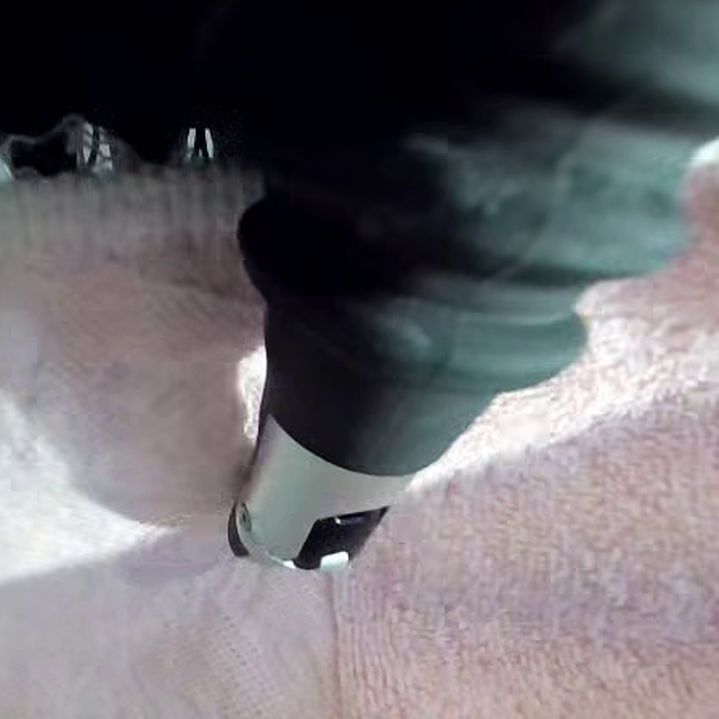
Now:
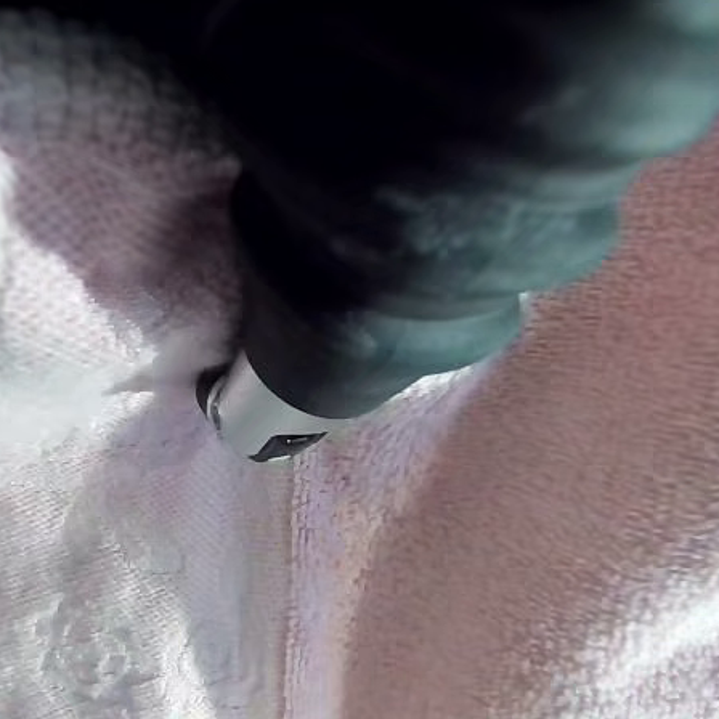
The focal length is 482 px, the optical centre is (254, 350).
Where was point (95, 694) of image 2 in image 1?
out of view
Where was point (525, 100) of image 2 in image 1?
on the gripper
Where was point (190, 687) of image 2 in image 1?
out of view
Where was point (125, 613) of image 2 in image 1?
out of view
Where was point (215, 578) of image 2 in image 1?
out of view
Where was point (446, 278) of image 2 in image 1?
on the gripper
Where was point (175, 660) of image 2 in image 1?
out of view
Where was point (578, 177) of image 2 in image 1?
on the gripper
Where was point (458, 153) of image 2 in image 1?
on the gripper
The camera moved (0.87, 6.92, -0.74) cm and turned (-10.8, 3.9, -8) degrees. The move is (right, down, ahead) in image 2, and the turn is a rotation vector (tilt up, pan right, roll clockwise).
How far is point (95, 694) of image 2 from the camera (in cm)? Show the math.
In image 1: out of view, so can't triangulate
Depth by eye ≈ 13.0 cm
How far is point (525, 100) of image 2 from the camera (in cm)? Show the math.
In image 1: it moves with the camera, so can't triangulate
Depth by eye ≈ 4.6 cm
